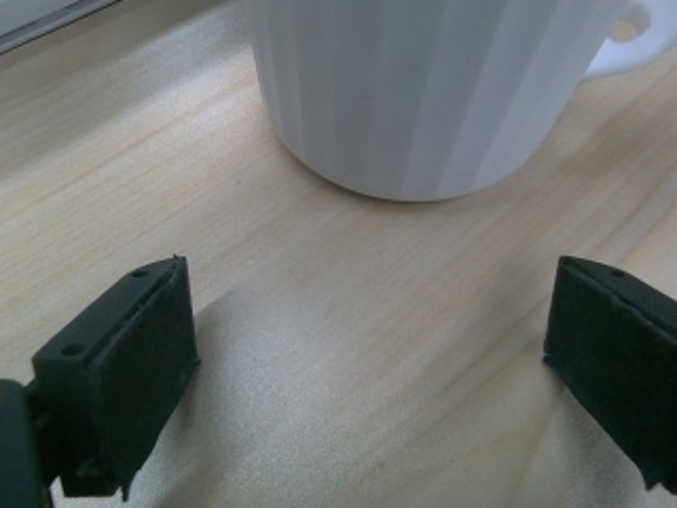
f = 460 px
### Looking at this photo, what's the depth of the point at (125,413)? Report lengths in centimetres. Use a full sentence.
The camera is separated from the point at (125,413) by 6.3 cm.

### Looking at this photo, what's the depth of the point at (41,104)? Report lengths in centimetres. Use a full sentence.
The camera is separated from the point at (41,104) by 13.6 cm.

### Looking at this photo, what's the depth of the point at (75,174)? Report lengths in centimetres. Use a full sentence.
The camera is separated from the point at (75,174) by 12.5 cm.

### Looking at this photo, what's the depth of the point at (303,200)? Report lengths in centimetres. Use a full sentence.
The camera is separated from the point at (303,200) by 12.3 cm.

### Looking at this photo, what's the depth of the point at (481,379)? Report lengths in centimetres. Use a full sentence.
The camera is separated from the point at (481,379) by 10.4 cm.

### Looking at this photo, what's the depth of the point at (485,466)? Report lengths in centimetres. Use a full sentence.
The camera is separated from the point at (485,466) by 9.6 cm.

